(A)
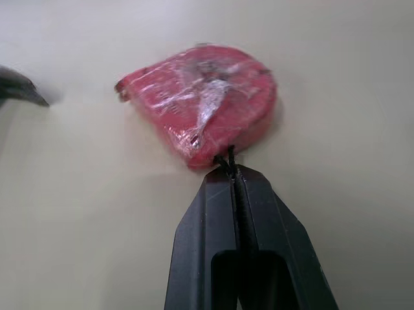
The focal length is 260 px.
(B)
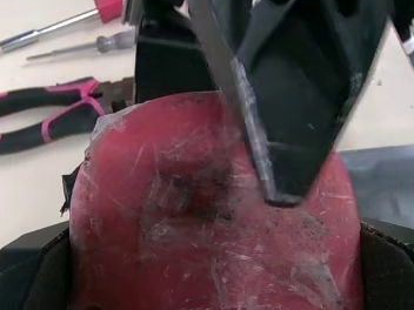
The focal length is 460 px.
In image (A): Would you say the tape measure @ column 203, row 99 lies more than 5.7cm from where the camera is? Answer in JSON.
{"value": true}
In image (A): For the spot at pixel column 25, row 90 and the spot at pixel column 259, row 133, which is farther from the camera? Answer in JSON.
{"value": "spot at pixel column 25, row 90"}
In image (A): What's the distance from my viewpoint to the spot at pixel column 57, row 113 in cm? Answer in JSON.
{"value_cm": 12.0}
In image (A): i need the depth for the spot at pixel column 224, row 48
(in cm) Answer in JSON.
{"value_cm": 11.9}
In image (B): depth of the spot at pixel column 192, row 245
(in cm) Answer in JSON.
{"value_cm": 8.6}
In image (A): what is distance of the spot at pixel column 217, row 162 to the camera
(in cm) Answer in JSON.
{"value_cm": 9.4}
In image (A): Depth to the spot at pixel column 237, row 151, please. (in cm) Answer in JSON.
{"value_cm": 10.0}
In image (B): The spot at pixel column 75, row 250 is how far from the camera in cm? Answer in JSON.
{"value_cm": 8.4}
